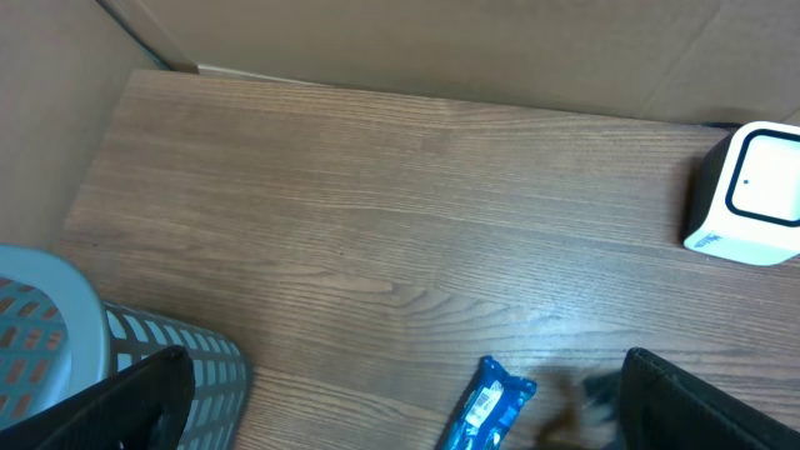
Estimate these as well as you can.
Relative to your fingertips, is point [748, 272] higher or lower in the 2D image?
Point [748, 272] is higher in the 2D image.
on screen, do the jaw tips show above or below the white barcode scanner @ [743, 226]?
The jaw tips appear below the white barcode scanner @ [743, 226] in the frame.
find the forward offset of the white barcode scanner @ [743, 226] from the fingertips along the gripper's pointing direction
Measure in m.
Something like 0.279 m.
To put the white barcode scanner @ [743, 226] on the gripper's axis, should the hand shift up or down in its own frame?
Shift down.
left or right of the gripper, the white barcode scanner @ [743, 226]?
Looks like right.
